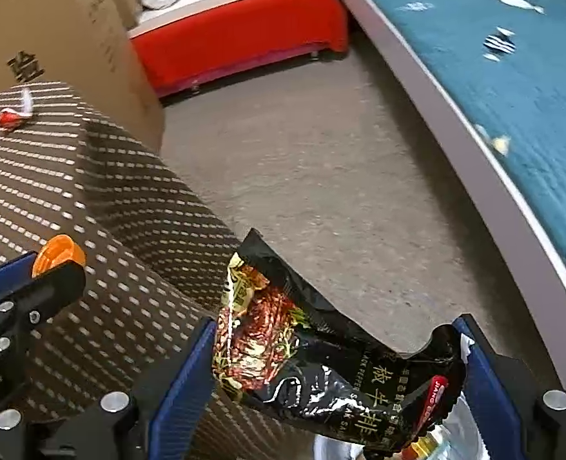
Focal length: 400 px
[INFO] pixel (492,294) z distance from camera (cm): 81.7
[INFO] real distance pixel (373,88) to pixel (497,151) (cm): 88.3
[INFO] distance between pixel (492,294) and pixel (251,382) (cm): 87.3
